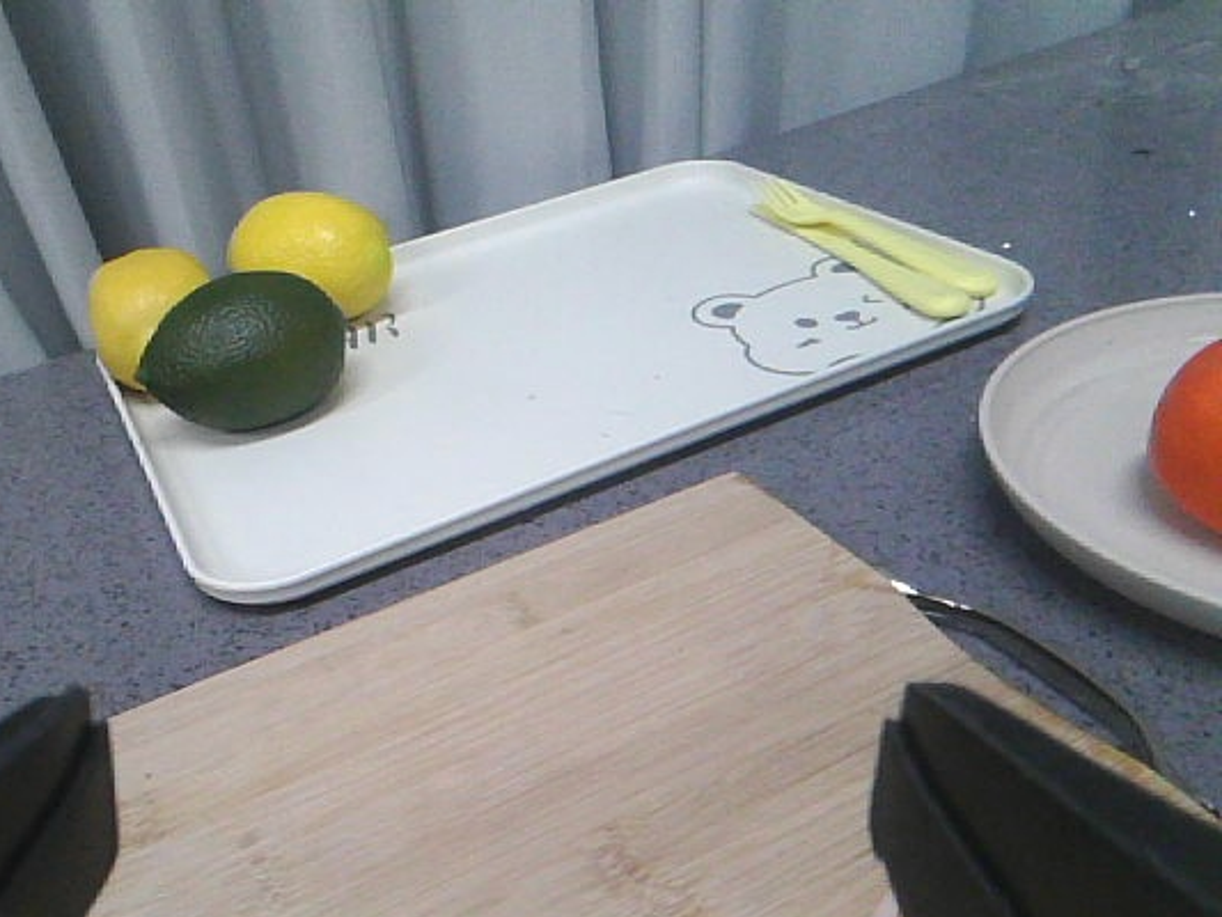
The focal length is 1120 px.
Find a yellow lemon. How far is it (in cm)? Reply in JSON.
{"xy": [312, 234], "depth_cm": 52.7}
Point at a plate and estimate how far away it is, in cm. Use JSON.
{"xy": [1067, 406], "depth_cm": 41.2}
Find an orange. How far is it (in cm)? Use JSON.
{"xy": [1184, 452], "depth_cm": 33.3}
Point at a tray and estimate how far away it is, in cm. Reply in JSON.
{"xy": [558, 342], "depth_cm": 51.8}
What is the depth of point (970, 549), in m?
0.365
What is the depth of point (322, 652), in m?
0.340
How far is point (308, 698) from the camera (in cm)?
32.4
